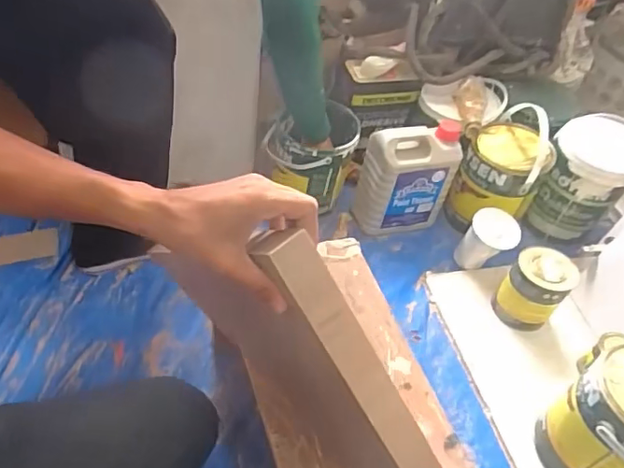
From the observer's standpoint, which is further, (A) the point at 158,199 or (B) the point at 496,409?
(B) the point at 496,409

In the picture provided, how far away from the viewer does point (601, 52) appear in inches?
56.28

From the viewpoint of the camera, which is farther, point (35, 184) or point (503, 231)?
point (503, 231)

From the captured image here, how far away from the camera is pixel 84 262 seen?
1007mm

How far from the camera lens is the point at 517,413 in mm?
930

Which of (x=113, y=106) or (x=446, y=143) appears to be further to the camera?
(x=446, y=143)

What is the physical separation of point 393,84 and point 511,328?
562 mm

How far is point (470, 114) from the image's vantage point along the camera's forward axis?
114.4 centimetres

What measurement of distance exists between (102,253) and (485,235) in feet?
2.47

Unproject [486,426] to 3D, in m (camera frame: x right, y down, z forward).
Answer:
(0.292, 0.328, 0.914)

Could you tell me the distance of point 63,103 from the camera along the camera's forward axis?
0.78 meters

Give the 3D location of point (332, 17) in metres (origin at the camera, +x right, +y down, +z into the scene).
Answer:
(0.041, -0.505, 1.298)

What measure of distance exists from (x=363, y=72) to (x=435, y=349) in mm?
600

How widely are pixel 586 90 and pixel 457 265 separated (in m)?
0.66

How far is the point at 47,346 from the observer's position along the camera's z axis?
89.2 cm

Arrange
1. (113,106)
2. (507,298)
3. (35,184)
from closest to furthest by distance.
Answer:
1. (35,184)
2. (113,106)
3. (507,298)

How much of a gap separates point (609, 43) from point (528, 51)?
278 mm

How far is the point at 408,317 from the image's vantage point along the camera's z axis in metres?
1.05

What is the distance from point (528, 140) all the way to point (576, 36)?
14.72 inches

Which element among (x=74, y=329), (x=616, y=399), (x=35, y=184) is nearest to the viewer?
(x=35, y=184)

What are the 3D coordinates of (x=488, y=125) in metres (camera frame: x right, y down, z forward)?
(0.361, -0.222, 1.169)

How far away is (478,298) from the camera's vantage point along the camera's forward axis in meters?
1.09

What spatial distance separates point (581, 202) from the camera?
116.0cm
